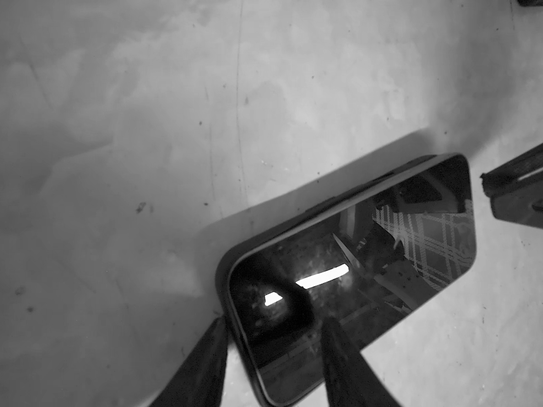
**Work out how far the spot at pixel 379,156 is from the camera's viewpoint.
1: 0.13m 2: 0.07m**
1

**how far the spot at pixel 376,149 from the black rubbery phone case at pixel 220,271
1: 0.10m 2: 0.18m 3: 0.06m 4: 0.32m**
1

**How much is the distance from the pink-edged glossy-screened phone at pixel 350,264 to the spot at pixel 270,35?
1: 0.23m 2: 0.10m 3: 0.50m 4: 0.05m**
2

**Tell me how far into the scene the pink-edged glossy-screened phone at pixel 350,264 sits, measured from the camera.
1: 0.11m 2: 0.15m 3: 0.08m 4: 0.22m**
1

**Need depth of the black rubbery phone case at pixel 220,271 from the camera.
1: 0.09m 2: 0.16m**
1

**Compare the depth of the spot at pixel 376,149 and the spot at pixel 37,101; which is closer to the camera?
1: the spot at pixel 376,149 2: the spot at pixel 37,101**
2

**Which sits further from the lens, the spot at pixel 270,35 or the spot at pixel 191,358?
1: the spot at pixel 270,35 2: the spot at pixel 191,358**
1

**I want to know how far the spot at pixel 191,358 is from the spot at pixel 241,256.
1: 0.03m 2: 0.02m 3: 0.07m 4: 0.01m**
1

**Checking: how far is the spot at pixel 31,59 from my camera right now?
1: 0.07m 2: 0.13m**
1

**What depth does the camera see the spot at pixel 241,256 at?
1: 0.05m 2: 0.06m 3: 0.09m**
3

